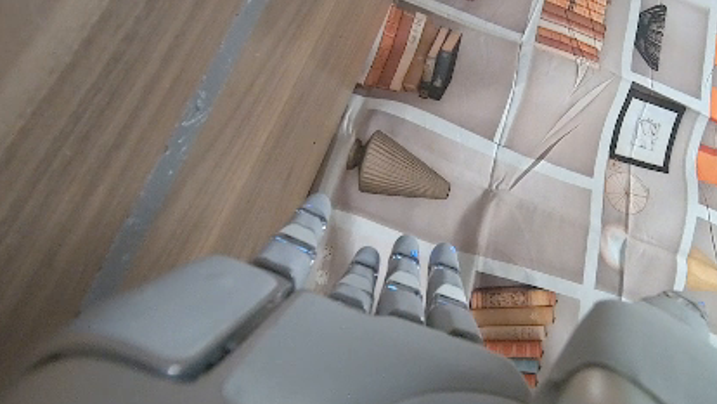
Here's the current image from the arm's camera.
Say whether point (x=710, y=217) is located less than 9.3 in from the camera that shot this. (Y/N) N
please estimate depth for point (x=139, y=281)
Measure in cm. I'd say 23.9 cm.
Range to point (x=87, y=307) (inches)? About 8.2 in from the camera.
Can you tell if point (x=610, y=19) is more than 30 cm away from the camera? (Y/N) Y
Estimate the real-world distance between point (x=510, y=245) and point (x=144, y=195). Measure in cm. Close to 39.7 cm.
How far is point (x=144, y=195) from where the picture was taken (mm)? About 217 mm from the camera.
